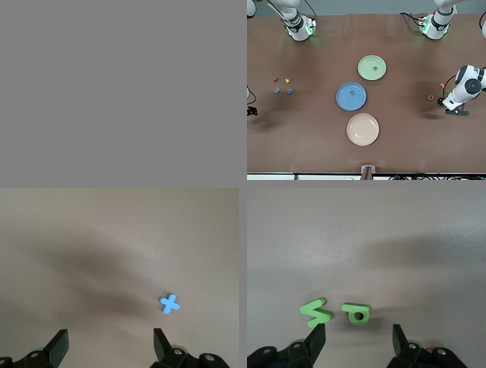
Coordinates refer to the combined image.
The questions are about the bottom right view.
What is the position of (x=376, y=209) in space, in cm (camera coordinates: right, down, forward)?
(0.9, -7.4, 15.4)

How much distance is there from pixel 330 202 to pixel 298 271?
0.293 feet

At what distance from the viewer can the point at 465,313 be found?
0.163m

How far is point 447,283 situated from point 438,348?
8.0 cm

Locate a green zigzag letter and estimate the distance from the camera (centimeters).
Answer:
(316,313), 17.8 centimeters

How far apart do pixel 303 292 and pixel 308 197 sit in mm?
110

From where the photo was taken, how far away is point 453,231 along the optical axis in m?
0.149

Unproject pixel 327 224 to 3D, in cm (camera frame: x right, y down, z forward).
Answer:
(-4.5, -6.2, 16.3)

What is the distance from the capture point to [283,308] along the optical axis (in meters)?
0.189

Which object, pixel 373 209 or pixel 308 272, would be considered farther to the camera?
pixel 308 272

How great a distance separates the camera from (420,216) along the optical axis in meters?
0.150

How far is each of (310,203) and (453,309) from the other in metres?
0.200

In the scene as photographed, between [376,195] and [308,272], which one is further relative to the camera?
[308,272]

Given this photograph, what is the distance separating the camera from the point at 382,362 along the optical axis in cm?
18.6

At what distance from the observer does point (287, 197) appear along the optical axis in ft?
0.533

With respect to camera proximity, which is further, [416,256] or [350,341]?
[350,341]

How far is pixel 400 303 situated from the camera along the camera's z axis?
0.557ft

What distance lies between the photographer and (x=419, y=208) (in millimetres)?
149
